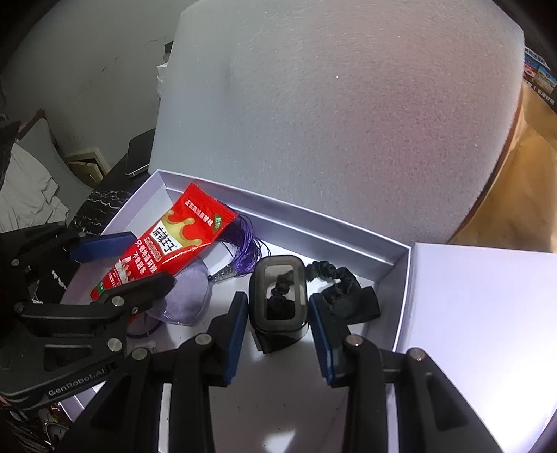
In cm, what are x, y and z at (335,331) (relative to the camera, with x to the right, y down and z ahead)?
(2.4, 4.3, 8.0)

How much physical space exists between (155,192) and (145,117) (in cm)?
42.3

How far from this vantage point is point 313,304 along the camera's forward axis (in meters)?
0.102

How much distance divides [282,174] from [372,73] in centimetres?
10.0

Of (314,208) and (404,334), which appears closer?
(404,334)

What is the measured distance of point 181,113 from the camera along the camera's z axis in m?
0.200

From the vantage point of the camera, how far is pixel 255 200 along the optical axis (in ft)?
0.529

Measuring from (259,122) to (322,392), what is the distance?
0.673 ft

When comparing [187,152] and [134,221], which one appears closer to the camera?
[134,221]

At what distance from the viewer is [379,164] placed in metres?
0.119

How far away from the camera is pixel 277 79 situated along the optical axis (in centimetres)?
12.8

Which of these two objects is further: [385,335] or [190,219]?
[190,219]

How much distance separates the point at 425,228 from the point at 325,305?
8.6 centimetres

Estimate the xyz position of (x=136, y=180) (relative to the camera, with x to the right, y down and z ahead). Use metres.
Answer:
(-0.211, -0.072, 0.270)

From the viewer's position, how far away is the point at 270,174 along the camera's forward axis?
169 mm

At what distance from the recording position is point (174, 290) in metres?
0.135

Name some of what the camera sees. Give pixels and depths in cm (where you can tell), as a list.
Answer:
- purple tassel (244, 258): 17.0 cm
- clear case (280, 297)

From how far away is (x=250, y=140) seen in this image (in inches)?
6.52
